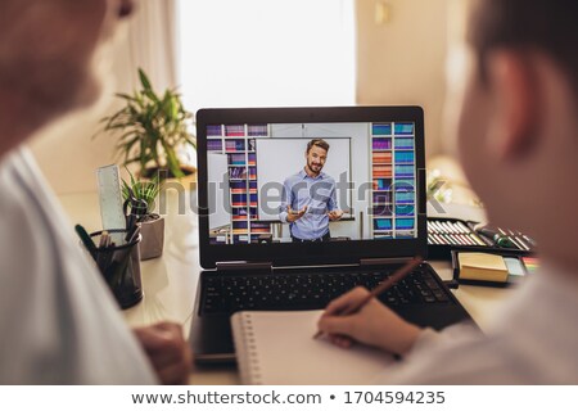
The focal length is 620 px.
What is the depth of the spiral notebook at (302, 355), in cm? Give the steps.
Endpoints: (237, 360), (396, 360)
Physical size ≈ 16.1 cm
Size in the image = 396 - 237 = 159 px
Distance from the camera = focal length × physical size / size in the image = 620 × 16.1 / 159 = 62.8 cm
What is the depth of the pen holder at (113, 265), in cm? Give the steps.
Endpoints: (121, 230), (123, 309)
Physical size ≈ 10.0 cm
Size in the image = √((123 - 121)² + (309 - 230)²) = 79 px
Distance from the camera = focal length × physical size / size in the image = 620 × 10.0 / 79 = 78.5 cm
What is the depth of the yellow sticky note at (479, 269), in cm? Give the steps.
Endpoints: (458, 265), (507, 268)
Physical size ≈ 6.7 cm
Size in the image = √((507 - 458)² + (268 - 265)²) = 49 px
Distance from the camera = focal length × physical size / size in the image = 620 × 6.7 / 49 = 84.8 cm
